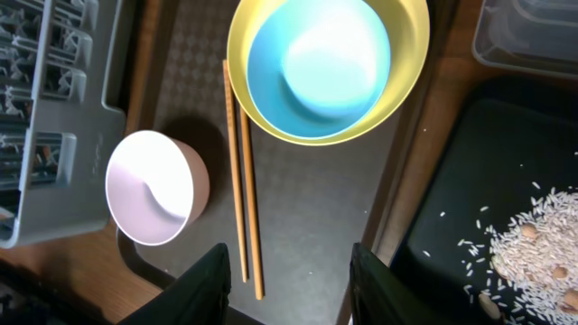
Prompt: how far do I still have to push forward to be even with the light-blue bowl at pixel (x=320, y=53)
[A] 223 millimetres
[B] 473 millimetres
[C] 1002 millimetres
Response: A

Prompt: Quick check: fingertips to the white bowl at pixel (x=157, y=175), along the approach axis, how far?
[A] 123 millimetres
[B] 238 millimetres
Response: B

Prompt: Distance between end-effector fingertips and the black tray at pixel (x=512, y=143)?
[A] 54 millimetres
[B] 111 millimetres
[C] 230 millimetres
Response: C

